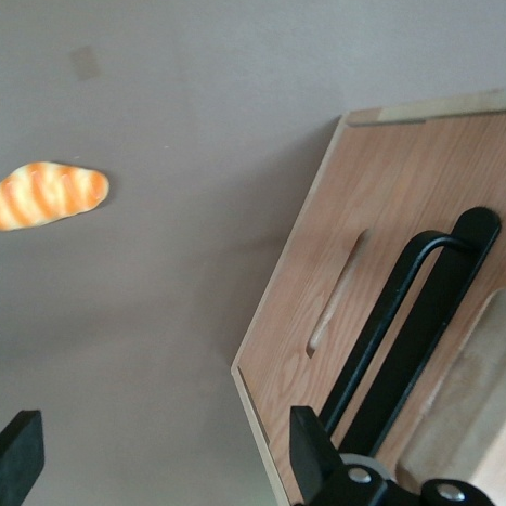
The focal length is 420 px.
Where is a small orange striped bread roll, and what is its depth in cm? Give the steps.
Position in the image: (41, 196)
Opposite edges: (31, 164), (48, 222)
Span in the image = sqrt((48 - 31)^2 + (222 - 164)^2) = 60 px
Physical span: about 6.0 cm
Depth = focal length * physical span / span in the image = 420 * 6.0 / 60 = 42.0 cm
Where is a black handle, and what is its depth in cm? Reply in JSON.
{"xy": [384, 318], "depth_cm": 24.0}
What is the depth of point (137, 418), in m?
0.540
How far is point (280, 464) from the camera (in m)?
0.354
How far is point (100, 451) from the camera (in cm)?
54.7
